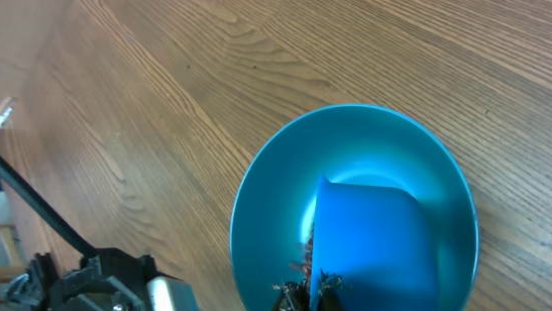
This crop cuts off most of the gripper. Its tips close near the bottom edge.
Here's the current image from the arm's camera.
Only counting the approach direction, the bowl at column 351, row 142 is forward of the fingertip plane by 17.3 cm.
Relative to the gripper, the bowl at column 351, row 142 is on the right.
